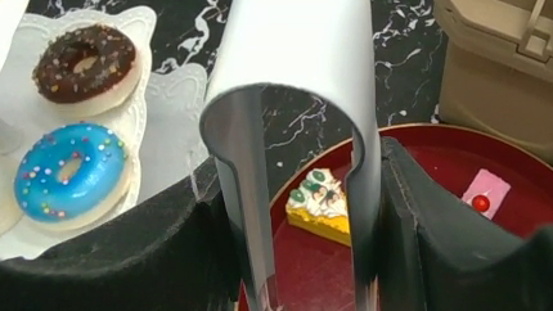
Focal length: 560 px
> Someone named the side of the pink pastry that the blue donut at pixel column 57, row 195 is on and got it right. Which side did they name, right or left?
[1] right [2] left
[2]
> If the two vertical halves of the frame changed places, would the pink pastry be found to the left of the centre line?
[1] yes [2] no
[1]
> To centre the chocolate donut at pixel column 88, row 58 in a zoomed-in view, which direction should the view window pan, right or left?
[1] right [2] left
[2]
